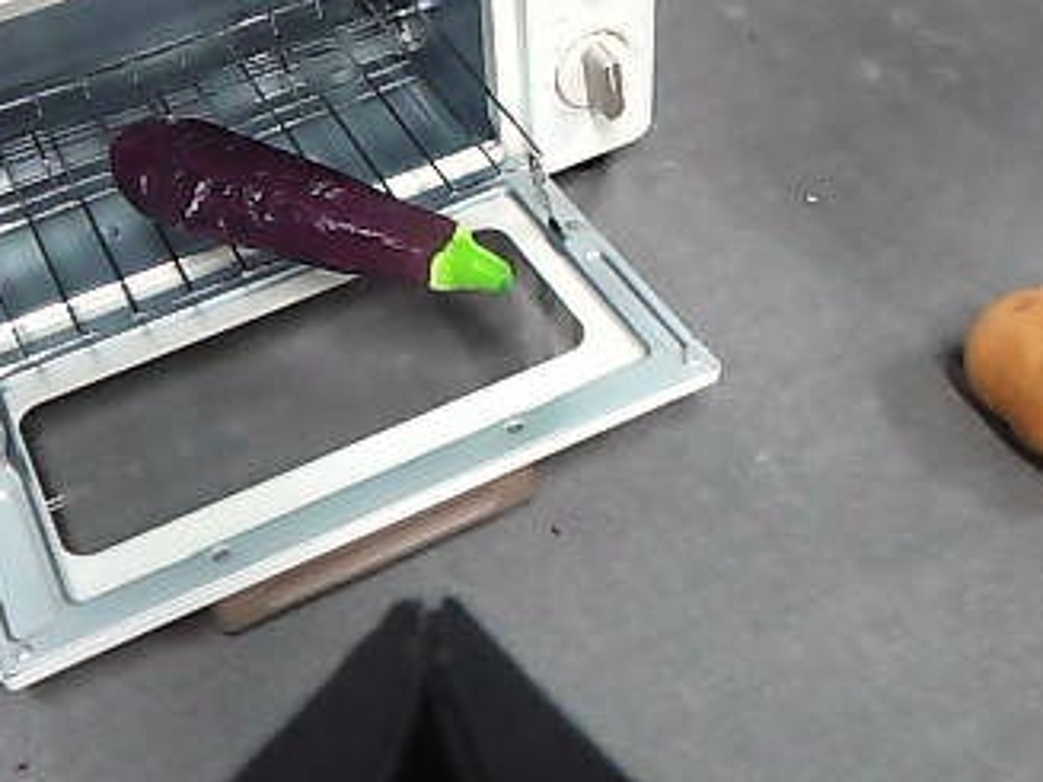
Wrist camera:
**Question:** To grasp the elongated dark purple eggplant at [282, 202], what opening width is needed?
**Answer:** I'd put it at 3.9 cm.

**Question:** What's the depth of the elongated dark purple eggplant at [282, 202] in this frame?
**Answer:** Around 56.6 cm.

